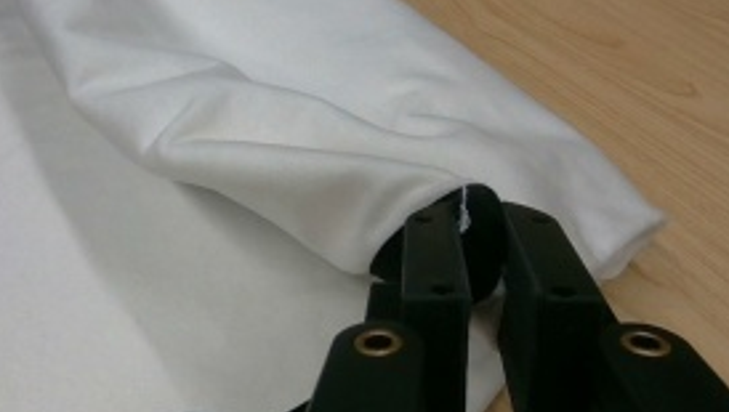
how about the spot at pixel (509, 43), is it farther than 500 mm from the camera Nope.
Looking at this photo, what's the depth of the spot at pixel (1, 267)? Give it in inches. 7.9 in.
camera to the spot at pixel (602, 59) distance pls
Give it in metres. 0.258 m.
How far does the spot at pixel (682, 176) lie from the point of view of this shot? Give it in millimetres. 214 mm.
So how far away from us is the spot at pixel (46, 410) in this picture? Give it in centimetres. 17.0 cm.
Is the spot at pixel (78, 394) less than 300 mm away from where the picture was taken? Yep.
